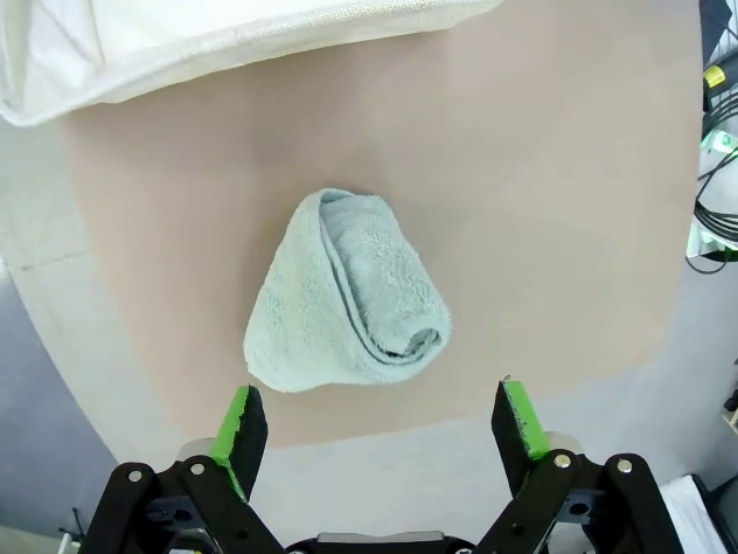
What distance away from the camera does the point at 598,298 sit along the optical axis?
39.5 cm

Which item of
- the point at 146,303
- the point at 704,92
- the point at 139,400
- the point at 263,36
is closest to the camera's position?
the point at 263,36

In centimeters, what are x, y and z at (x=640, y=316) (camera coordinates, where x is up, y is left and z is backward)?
(-4.4, -31.3, -41.6)

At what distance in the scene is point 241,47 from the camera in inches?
6.53

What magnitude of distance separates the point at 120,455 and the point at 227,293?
1.77 m

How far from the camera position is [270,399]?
0.41 meters

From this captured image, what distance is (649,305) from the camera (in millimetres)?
412

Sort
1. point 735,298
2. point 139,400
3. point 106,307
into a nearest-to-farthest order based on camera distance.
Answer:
point 106,307 < point 139,400 < point 735,298

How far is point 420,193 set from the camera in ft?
1.07

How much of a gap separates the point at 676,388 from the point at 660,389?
163mm

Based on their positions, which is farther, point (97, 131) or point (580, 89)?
point (580, 89)

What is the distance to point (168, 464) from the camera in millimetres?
1608

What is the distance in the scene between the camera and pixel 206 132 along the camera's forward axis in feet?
0.94

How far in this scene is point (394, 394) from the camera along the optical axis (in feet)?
1.38

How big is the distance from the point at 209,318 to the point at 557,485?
329mm

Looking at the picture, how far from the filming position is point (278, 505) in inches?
70.95

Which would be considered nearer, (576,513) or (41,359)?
(576,513)

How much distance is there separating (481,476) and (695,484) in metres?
2.46

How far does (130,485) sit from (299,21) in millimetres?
172

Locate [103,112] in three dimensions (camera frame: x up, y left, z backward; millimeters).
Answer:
(127, 205, -264)

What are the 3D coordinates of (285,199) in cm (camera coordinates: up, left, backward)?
(6.0, 6.4, -31.6)

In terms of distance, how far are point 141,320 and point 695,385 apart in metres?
2.72

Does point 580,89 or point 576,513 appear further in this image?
point 580,89
